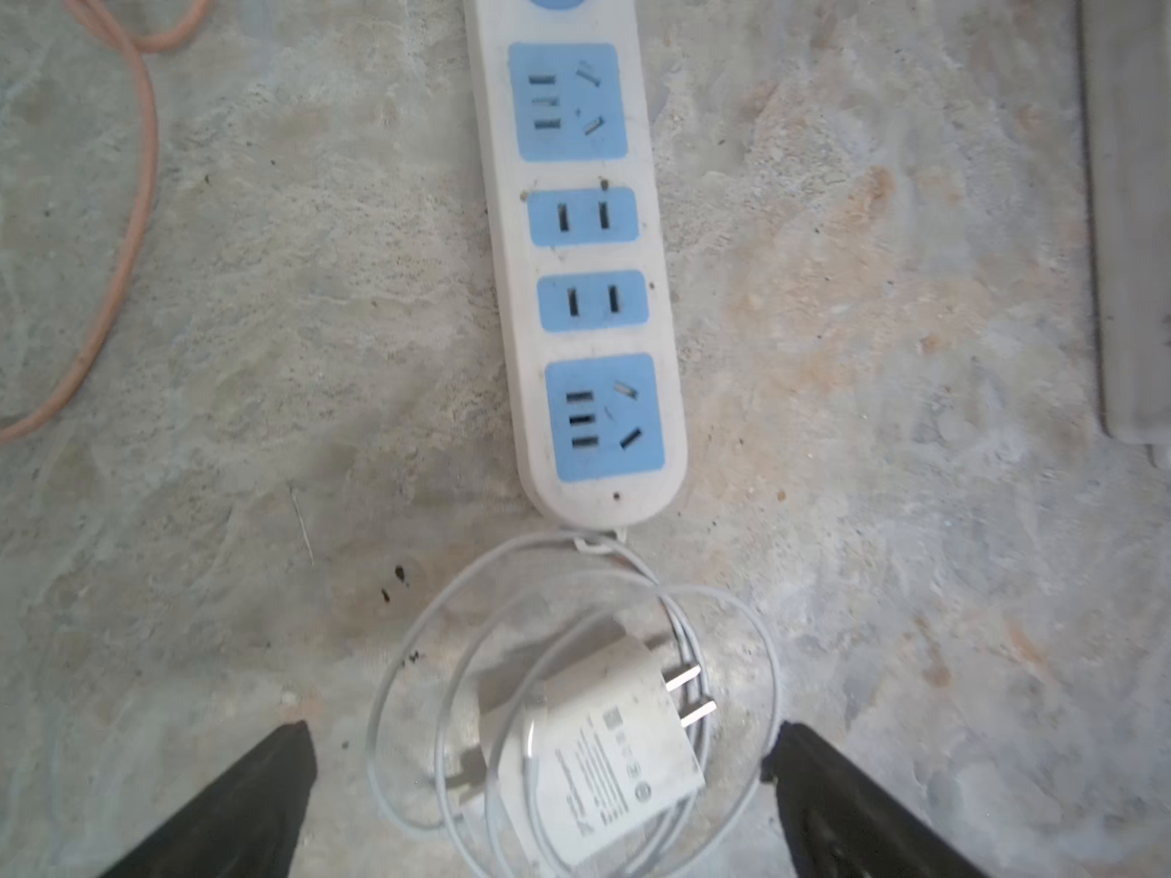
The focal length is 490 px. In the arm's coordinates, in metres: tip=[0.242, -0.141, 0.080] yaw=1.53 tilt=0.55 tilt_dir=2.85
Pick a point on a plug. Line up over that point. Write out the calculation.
Plug: pixel (594, 759)
Going straight down, the gripper lands at: (504, 636)
Offset right in the image ≈ 0.026 m
Offset up in the image ≈ -0.029 m
Image right, in the arm's axes = (cos(yaw), sin(yaw)) = (cos(1.53), sin(1.53)) = (0.041, 0.999)
Image up, in the arm's axes = (-sin(yaw), cos(yaw)) = (-0.999, 0.041)
Move = offset right · image right + offset up · image up = 0.026 · (0.041, 0.999) + (-0.029) · (-0.999, 0.041) = (0.030, 0.025) m
New position = tip + move = (0.242, -0.141) + (0.030, 0.025) = (0.272, -0.116) m
Length of the move = √(0.030² + 0.025²) = 0.039 m
Already lined up (within 0.02 m)? 0.039 ≥ 0.02, so no
